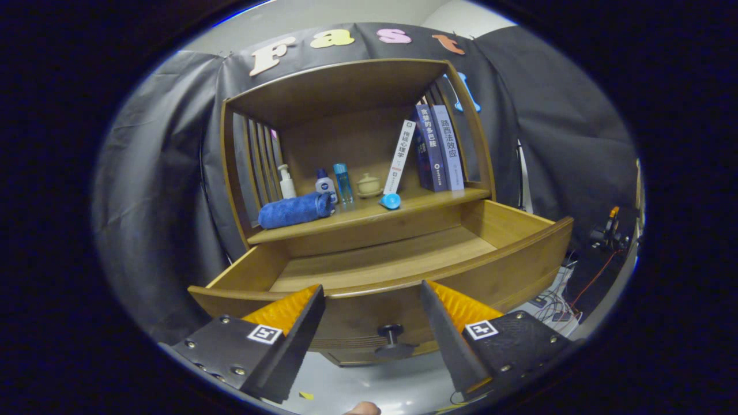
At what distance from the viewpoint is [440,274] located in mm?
151

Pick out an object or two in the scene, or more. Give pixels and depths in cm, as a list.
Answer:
- wooden drawer (519,256): 15.0 cm
- rolled blue towel (295,210): 37.2 cm
- dark round knob (391,331): 15.1 cm
- countertop (432,203): 33.6 cm
- small beige lidded pot (369,185): 55.5 cm
- white pump bottle (286,182): 53.8 cm

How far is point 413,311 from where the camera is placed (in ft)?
0.504

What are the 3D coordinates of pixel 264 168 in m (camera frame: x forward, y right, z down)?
(0.486, -0.332, -0.163)

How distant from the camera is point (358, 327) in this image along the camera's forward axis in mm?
155

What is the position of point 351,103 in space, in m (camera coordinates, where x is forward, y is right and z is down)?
(0.515, -0.075, -0.420)

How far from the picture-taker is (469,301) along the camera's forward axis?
103 mm

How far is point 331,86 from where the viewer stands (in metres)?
0.369

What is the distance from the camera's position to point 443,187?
0.439 m

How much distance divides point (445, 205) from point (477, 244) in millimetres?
125

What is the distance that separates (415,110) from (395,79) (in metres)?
0.123

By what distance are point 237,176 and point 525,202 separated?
4.418 feet

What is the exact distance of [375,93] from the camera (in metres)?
0.460

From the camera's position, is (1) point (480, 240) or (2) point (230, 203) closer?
(2) point (230, 203)

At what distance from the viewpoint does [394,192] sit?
50.2 cm

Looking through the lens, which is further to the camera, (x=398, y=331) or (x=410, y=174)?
(x=410, y=174)

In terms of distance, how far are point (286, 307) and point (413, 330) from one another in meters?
0.135

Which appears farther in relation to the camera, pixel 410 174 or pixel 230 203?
pixel 410 174
